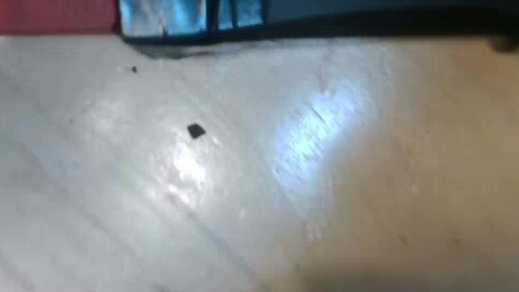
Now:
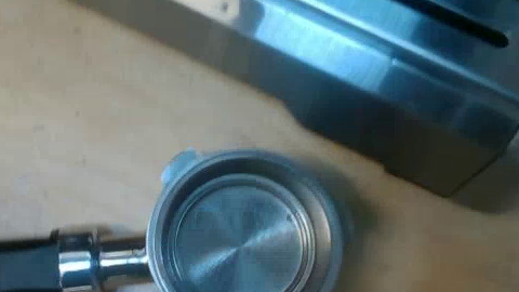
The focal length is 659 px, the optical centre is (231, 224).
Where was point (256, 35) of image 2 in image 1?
out of view
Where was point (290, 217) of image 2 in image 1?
out of view
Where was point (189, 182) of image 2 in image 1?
out of view
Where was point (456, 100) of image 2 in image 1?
out of view
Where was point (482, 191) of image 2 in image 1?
out of view
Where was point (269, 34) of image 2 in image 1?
out of view
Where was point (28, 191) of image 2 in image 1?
out of view
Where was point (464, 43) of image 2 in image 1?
out of view
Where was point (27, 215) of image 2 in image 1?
out of view
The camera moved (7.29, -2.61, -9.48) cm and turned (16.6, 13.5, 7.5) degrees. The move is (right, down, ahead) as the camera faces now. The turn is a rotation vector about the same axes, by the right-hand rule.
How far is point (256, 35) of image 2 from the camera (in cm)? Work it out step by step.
In image 1: out of view, so can't triangulate
Depth by eye ≈ 19.6 cm
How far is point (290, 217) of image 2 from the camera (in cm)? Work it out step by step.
In image 1: out of view, so can't triangulate
Depth by eye ≈ 22.2 cm
